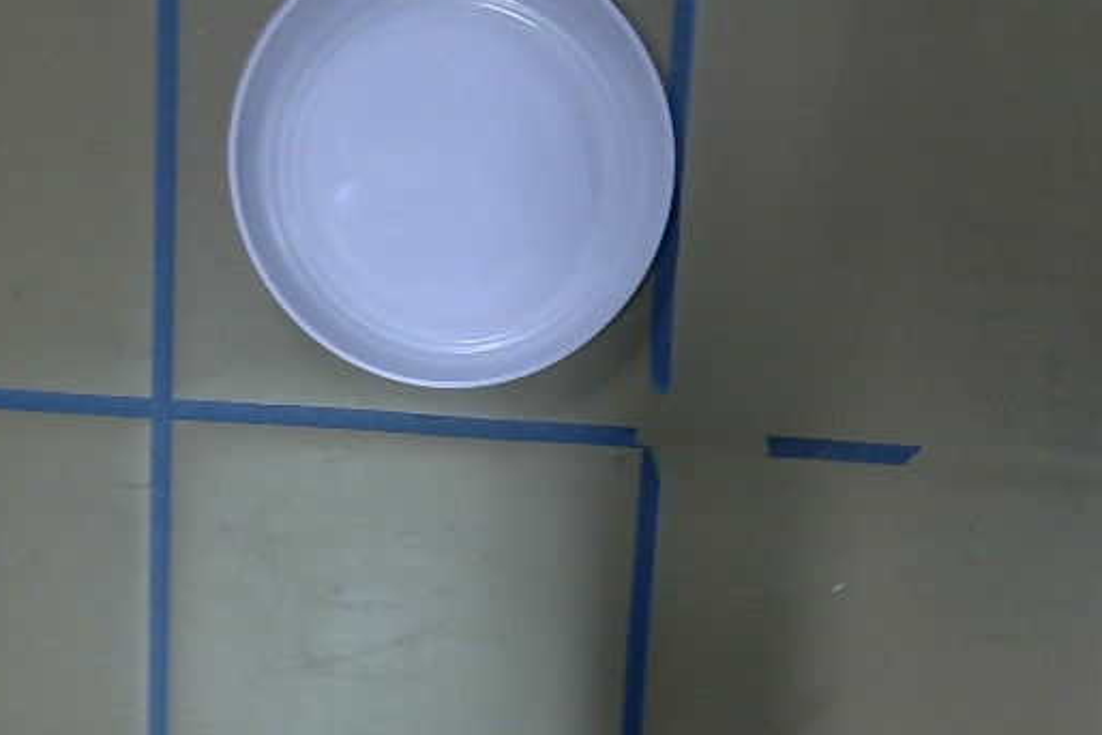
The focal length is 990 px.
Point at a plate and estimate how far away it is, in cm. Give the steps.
Pixel: (453, 148)
Edge pixels: (230, 176), (672, 176)
Size in the image = 672 - 230 = 442 px
Actual size ≈ 19.9 cm
Depth = focal length · actual size / size in the image = 990 · 19.9 / 442 = 44.6 cm
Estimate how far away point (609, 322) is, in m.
0.477
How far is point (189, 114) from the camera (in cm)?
46.5
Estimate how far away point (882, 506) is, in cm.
49.0
